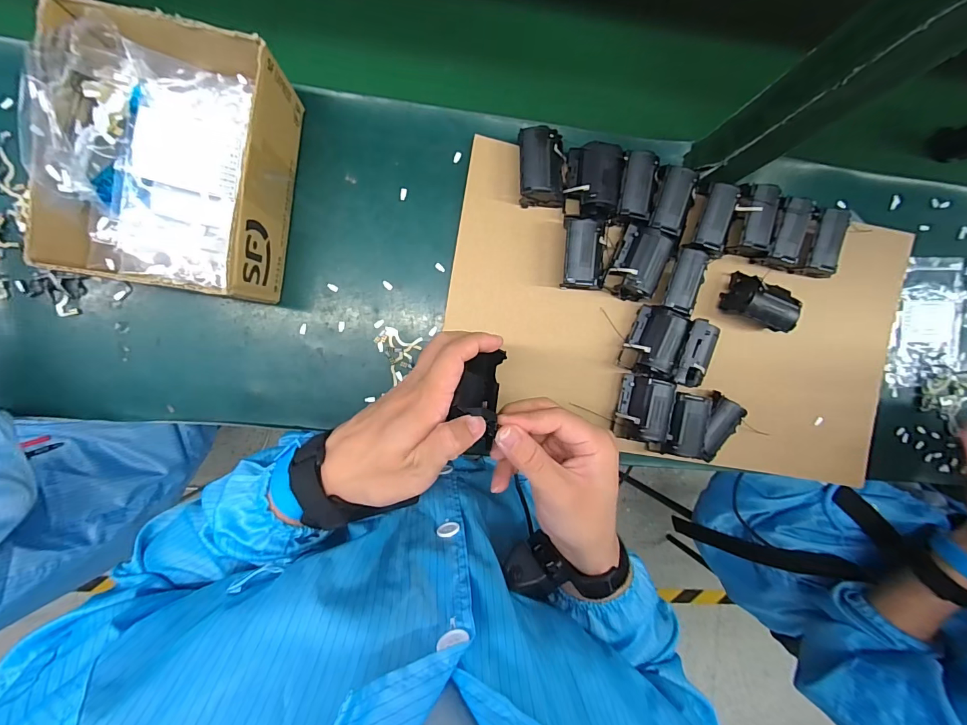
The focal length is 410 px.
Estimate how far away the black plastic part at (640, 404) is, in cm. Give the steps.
Edges: (651, 377), (635, 440)
Real span ≈ 7.1 cm
Span in the image = √((651 - 635)² + (440 - 377)²) = 65 px
Depth = focal length × real span / span in the image = 410 × 7.1 / 65 = 44.8 cm
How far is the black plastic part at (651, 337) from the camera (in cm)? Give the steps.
Edges: (669, 309), (643, 372)
Real span ≈ 7.3 cm
Span in the image = √((669 - 643)² + (372 - 309)²) = 68 px
Depth = focal length × real span / span in the image = 410 × 7.3 / 68 = 44.0 cm
